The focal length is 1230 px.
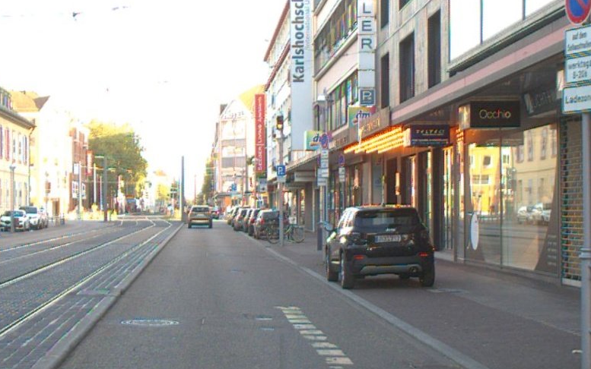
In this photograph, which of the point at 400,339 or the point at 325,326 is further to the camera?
the point at 325,326

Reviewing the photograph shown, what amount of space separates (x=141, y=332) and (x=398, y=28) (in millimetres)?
26864

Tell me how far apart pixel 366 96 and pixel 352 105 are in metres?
7.69

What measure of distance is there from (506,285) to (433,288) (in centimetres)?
139

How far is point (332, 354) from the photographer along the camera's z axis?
12989 millimetres

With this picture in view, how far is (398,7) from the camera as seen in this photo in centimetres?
4062

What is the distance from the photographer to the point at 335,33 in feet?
199

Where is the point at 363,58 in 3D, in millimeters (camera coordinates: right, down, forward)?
(2568, -4506, 46583)

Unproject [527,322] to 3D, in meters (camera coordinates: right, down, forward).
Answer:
(3.05, 1.74, 16.37)

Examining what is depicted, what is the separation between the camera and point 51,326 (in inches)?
578

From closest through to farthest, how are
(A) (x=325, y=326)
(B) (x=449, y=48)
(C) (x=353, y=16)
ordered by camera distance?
(A) (x=325, y=326), (B) (x=449, y=48), (C) (x=353, y=16)

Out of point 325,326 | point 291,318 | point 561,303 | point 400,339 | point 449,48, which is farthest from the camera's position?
point 449,48

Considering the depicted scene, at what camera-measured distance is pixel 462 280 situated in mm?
24563

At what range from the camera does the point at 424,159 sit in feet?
126

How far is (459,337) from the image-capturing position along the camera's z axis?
14.7 metres

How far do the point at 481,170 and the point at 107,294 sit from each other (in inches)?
567

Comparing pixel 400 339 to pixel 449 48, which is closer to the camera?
pixel 400 339

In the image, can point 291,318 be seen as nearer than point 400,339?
No

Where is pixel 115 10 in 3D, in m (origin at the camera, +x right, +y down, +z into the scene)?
(-4.10, -3.79, 27.82)

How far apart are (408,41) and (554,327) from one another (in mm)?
25609

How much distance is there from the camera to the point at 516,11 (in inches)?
1051

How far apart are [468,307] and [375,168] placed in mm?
30482

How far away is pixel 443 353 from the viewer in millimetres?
13521
